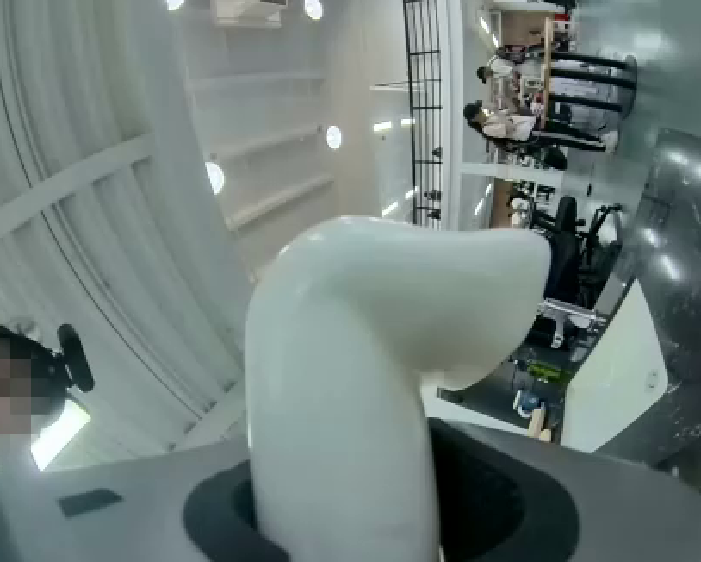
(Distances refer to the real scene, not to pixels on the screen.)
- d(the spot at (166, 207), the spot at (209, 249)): 0.36 metres.
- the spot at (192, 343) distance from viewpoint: 1.78 metres.
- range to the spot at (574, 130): 1.76 metres.
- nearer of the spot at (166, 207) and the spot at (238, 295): The spot at (166, 207).
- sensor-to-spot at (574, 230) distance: 1.72 metres.
